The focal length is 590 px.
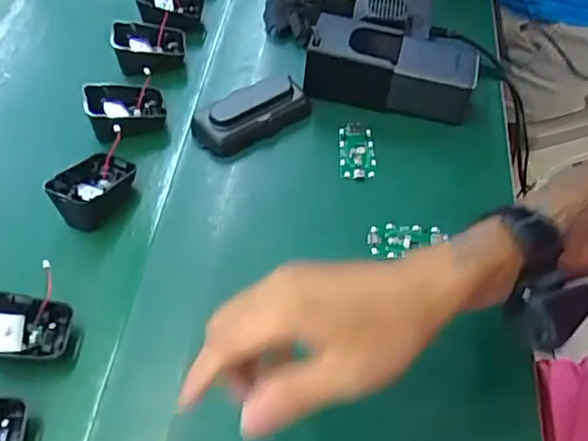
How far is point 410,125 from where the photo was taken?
1.833ft

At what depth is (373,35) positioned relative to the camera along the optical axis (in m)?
0.553

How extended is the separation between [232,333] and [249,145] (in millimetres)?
258

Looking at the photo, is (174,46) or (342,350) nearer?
(342,350)

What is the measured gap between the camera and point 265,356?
11.94 inches

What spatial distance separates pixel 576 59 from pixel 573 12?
0.221ft

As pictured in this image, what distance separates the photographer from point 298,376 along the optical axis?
0.297 metres

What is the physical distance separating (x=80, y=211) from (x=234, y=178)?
0.128m

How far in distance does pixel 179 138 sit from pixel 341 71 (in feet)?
0.537

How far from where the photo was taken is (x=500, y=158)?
54.5 centimetres

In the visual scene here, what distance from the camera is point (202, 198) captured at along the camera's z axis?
0.514 m

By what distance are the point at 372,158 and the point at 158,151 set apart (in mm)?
198

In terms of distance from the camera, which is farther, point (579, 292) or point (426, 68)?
point (426, 68)

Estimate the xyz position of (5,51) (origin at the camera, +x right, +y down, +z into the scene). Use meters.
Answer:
(-0.288, -0.169, 0.606)

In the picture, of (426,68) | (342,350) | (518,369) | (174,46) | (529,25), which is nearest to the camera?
(342,350)

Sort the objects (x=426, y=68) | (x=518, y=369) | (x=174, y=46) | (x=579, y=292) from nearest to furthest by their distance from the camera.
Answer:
(x=579, y=292)
(x=518, y=369)
(x=426, y=68)
(x=174, y=46)

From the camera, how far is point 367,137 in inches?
21.34

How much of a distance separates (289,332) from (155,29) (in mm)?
426

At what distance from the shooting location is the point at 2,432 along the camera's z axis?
389 mm

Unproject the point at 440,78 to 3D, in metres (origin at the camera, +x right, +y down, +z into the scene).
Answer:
(0.132, -0.128, 0.523)

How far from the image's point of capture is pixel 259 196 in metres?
0.519

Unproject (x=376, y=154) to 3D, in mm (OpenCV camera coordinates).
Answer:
(74, -60, 529)

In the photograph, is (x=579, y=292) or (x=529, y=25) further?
(x=529, y=25)
